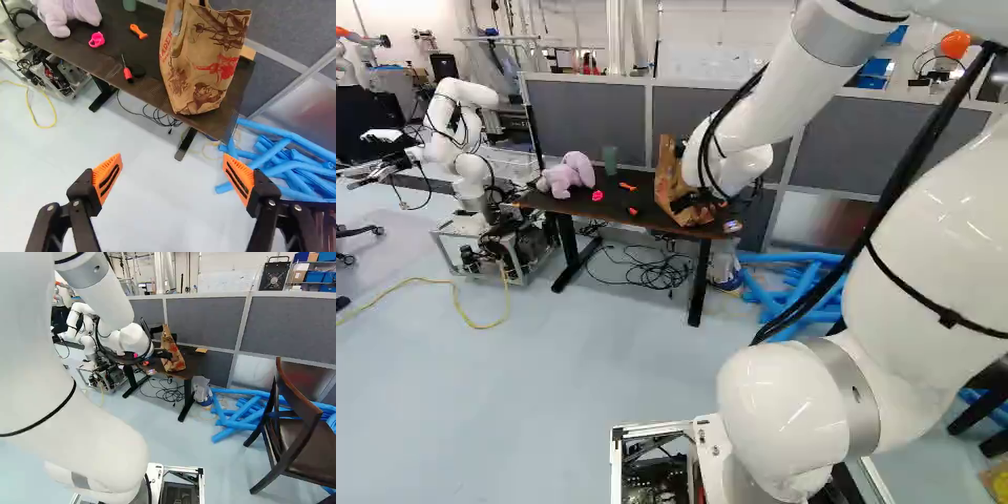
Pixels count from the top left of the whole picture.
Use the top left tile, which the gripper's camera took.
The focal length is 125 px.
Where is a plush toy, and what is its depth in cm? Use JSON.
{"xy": [69, 16], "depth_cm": 55.6}
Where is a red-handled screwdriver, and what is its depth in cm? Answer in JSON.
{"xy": [127, 75], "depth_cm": 48.4}
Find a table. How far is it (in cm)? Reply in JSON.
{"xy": [231, 116], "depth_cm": 48.9}
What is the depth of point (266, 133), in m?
1.124
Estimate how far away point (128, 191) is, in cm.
91.2
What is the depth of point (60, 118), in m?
1.072
